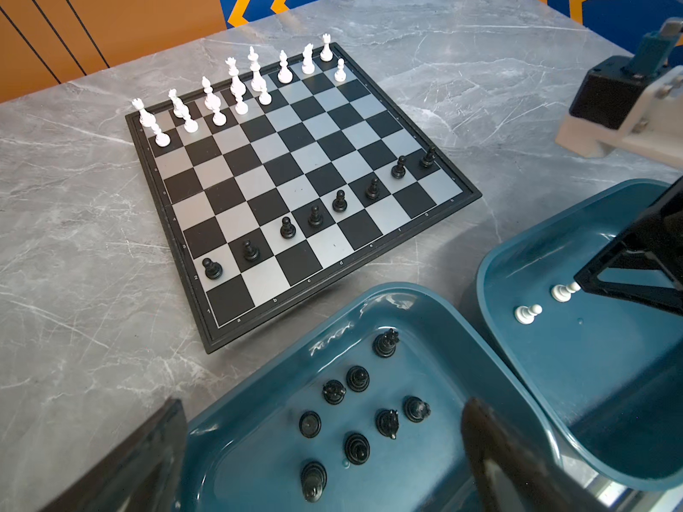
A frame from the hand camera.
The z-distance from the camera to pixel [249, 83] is 38.8 centimetres.
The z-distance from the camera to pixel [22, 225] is 30.1 centimetres.
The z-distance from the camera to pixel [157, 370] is 25.0 centimetres.
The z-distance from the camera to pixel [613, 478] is 18.4 centimetres.
